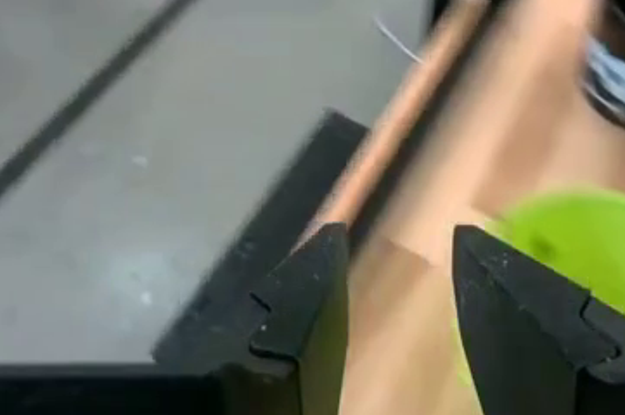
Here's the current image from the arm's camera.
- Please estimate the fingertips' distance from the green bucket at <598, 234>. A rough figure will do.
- ~11 inches.
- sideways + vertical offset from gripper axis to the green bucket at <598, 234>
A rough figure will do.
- 6 inches to the right; 4 inches down.
